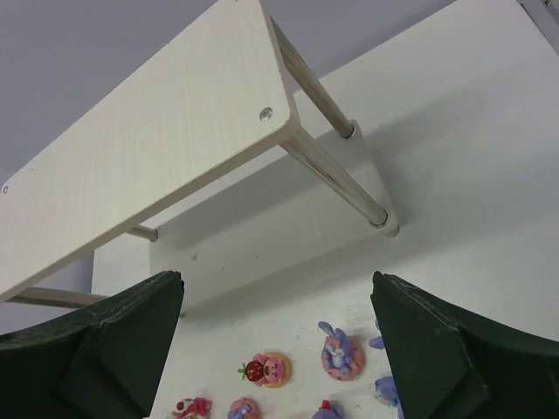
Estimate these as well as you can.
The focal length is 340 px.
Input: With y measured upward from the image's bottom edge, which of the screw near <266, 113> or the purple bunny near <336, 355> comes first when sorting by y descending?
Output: the screw
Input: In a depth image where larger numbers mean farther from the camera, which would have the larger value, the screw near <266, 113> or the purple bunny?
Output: the purple bunny
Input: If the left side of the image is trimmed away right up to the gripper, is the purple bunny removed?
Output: no
